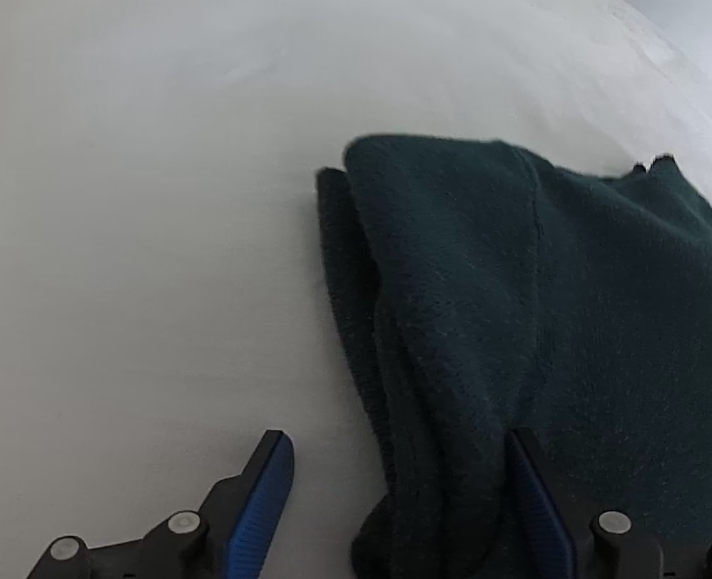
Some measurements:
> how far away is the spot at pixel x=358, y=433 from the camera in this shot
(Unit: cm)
about 13 centimeters
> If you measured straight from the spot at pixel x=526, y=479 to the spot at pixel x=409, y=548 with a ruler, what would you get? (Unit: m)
about 0.03 meters
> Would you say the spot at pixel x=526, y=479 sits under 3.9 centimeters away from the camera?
nope
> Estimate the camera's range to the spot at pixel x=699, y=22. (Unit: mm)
about 1178 millimeters
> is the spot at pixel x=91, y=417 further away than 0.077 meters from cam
yep
